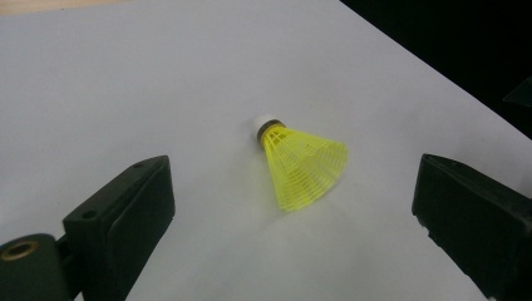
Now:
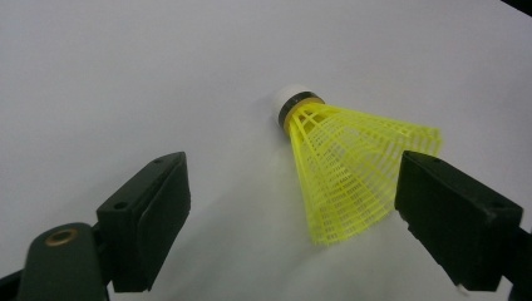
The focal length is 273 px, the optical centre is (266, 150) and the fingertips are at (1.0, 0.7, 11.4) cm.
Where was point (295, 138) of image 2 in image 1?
[268, 148]
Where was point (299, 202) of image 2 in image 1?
[271, 187]
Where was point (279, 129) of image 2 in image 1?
[257, 143]
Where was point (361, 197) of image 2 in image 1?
[308, 184]
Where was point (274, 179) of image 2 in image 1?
[254, 174]
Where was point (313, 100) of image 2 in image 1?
[278, 125]
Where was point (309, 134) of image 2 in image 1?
[276, 146]
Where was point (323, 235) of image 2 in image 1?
[285, 205]
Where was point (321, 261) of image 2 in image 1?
[284, 222]
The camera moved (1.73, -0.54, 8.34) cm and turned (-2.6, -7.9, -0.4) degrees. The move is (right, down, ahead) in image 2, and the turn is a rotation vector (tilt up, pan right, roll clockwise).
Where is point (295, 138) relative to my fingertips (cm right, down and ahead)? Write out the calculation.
In image 1: (268, 148)
Lens distortion: small
Corrected for the turn = (268, 148) rotated by (2.6, 7.9, 0.4) degrees = (306, 136)
Shift in x = 306 - 295 = 11 px
Pixels from centre = 306 - 266 = 40 px
Depth = (focal length * move right - pixels from centre * move ahead) / shift = (273 * 1.73 - 40 * 8.34) / 11 = (472.29 - 333.6) / 11 = 138.69 / 11 = 12.6 cm
Right of the camera = (x - centre x) * depth / focal length = (295 - 266) * 12.6 / 273 = 1.3 cm
Down from the camera = (y - centre y) * depth / focal length = (138 - 150) * 12.6 / 273 = -0.6 cm
From the fingertips = (right, down, depth) - fingertips = (1.3, -0.6, 12.6) - (1.0, 0.7, 11.4) = (0.3, -1.3, 1.2) cm
Between the fingers? maybe
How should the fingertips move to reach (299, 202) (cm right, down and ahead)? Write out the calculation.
In image 1: (271, 187)
Lens distortion: small
Corrected for the turn = (271, 187) rotated by (2.6, 7.9, 0.4) degrees = (309, 175)
Shift in y = 175 - 202 = -27 px
Pixels from centre = 175 - 150 = 25 px
Depth = (focal length * move down - pixels from centre * move ahead) / shift = (273 * (-0.54) - 25 * 8.34) / (-27) = (-147.42 - 208.5) / (-27) = -355.92 / (-27) = 13.2 cm
Right of the camera = (x - centre x) * depth / focal length = (299 - 266) * 13.2 / 273 = 1.6 cm
Down from the camera = (y - centre y) * depth / focal length = (202 - 150) * 13.2 / 273 = 2.5 cm
From the fingertips = (right, down, depth) - fingertips = (1.6, 2.5, 13.2) - (1.0, 0.7, 11.4) = (0.6, 1.8, 1.8) cm
Between the fingers? no
